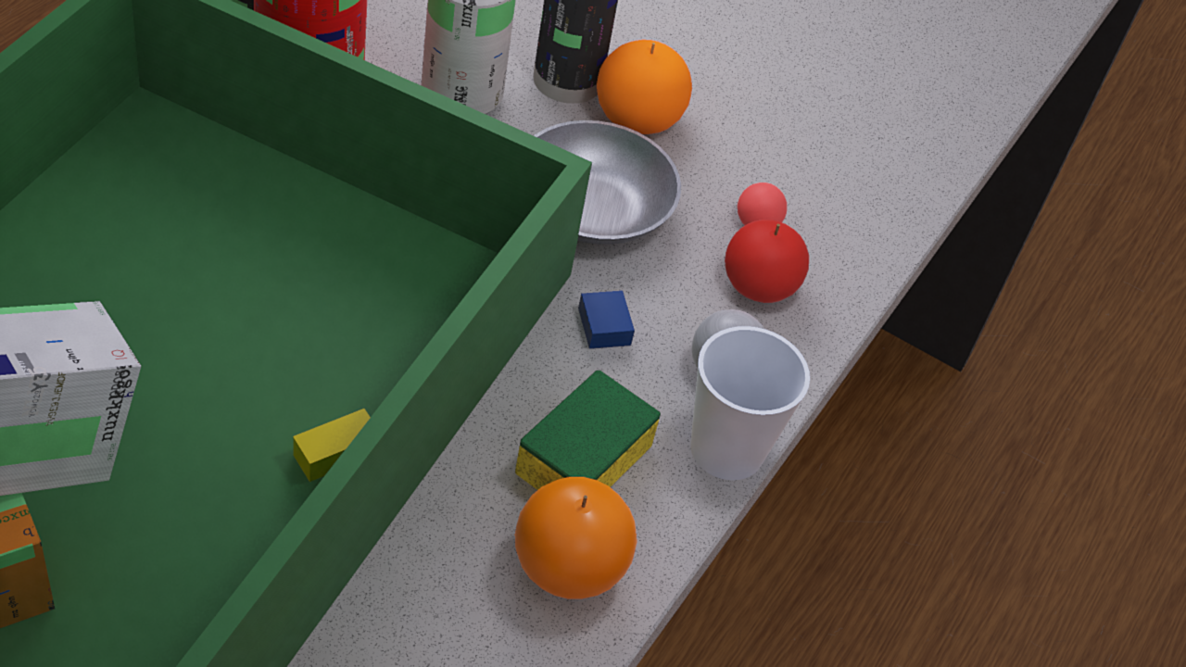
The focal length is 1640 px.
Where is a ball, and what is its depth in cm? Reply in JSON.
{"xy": [762, 204], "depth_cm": 129.0}
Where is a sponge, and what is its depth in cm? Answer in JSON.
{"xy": [588, 434], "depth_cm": 111.4}
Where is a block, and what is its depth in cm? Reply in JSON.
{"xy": [326, 444], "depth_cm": 109.7}
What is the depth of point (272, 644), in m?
0.97
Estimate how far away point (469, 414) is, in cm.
115.9
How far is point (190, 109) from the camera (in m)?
1.32
